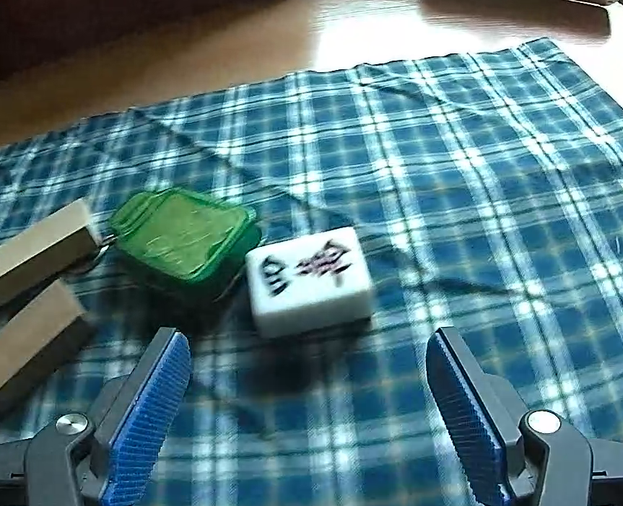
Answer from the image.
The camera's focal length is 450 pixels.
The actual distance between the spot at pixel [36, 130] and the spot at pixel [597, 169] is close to 36.8 cm.
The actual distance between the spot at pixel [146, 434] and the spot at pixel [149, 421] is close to 0.3 cm.
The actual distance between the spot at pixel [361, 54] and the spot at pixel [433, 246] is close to 16.9 cm.
